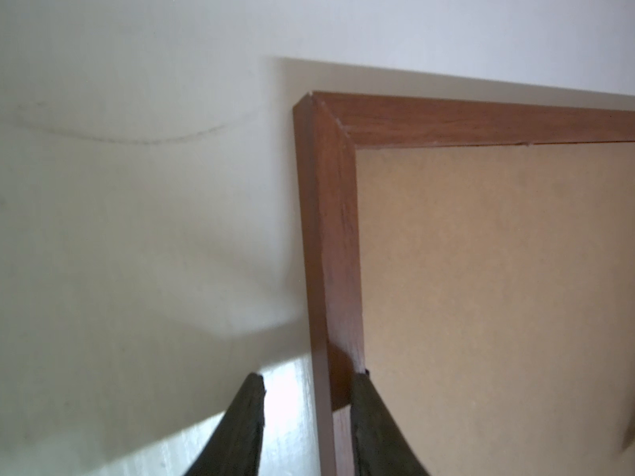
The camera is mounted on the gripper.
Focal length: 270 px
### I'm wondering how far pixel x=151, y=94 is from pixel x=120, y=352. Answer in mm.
70 millimeters

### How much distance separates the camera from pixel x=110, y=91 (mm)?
69 millimeters

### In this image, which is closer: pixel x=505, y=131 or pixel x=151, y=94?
Pixel x=151, y=94

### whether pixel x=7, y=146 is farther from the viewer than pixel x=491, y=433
No

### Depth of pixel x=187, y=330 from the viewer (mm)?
83 millimeters

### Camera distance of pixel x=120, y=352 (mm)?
76 millimeters

